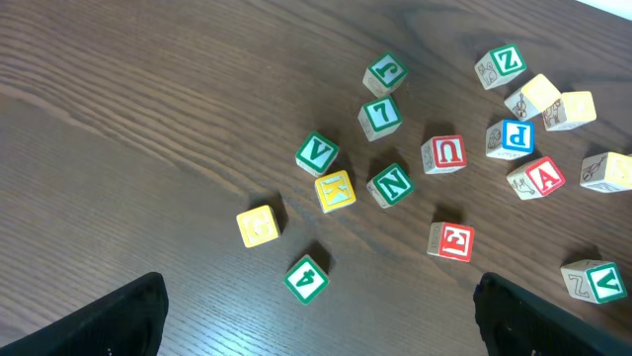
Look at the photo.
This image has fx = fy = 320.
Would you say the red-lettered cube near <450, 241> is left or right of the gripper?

I'd say right.

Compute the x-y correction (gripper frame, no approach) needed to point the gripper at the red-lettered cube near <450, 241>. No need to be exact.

Go 0.12 metres right and 0.10 metres down.

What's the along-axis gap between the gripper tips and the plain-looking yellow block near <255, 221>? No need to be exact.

0.17 metres or so.

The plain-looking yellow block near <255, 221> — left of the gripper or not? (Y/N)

Y

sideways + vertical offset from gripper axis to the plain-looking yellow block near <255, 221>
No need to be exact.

It's 0.05 metres left and 0.09 metres down.

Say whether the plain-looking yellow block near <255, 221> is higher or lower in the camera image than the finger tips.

The plain-looking yellow block near <255, 221> is higher in the camera image.

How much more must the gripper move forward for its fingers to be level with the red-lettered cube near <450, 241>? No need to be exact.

0.16 metres ahead.

